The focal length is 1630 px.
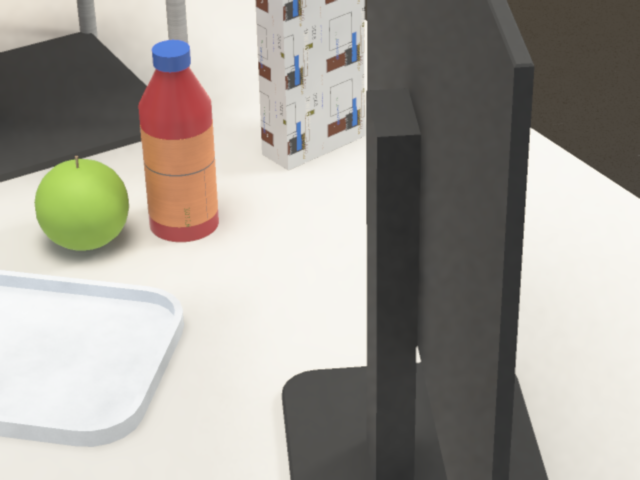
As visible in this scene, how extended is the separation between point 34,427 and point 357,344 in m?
0.249

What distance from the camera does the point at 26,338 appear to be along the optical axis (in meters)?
1.225

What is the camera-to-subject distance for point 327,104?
4.667ft

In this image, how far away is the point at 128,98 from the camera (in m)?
1.525

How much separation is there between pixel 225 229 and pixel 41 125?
0.241 metres

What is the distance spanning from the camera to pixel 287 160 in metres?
1.420

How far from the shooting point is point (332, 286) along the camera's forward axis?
1.280 metres

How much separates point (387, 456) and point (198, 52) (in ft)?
2.217

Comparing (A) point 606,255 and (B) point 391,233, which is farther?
(A) point 606,255

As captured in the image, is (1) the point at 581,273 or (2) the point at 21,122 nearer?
(1) the point at 581,273

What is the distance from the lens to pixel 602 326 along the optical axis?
1.230 metres

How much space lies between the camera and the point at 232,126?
149.3cm

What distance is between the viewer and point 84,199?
1.284m

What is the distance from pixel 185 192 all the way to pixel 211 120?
6.2 centimetres

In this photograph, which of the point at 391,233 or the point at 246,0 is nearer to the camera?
the point at 391,233

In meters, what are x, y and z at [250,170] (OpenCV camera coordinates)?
(-0.061, -0.061, 1.428)

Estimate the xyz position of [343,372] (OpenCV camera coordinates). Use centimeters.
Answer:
(1.7, 9.5, 117.3)

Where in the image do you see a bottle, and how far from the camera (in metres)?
[178,148], 1.286 metres
